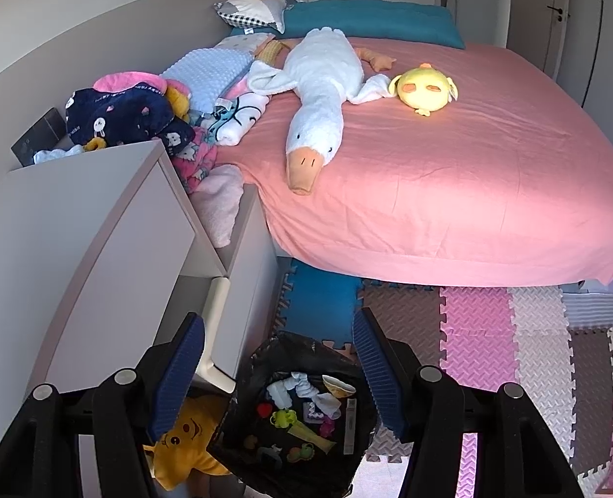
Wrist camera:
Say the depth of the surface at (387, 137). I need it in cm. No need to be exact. Approximately 76 cm.
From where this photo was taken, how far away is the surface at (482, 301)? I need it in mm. The depth is 935 mm.
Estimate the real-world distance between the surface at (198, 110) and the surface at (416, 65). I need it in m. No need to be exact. Around 0.97 m.
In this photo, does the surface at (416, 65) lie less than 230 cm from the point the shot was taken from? yes
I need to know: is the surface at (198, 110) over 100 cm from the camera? no
